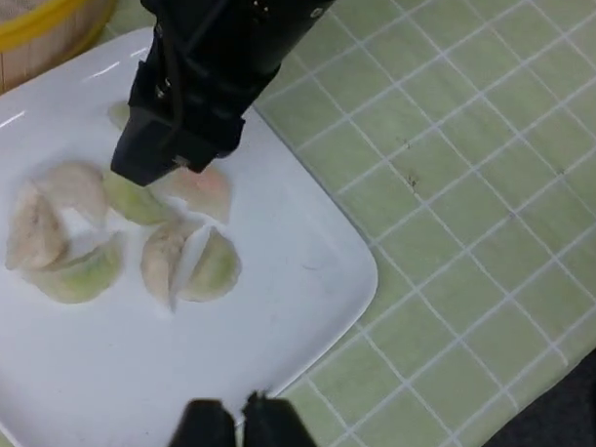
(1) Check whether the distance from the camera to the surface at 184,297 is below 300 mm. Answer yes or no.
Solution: no
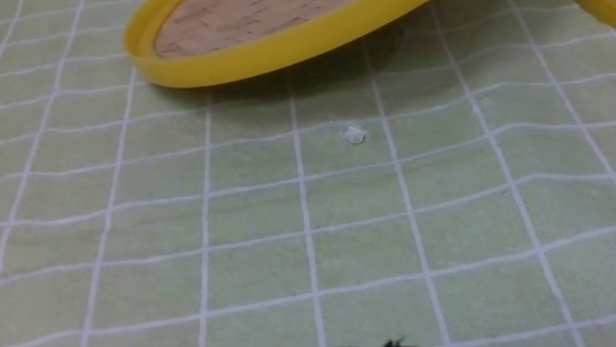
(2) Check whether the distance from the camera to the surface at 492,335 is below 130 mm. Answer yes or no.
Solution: no
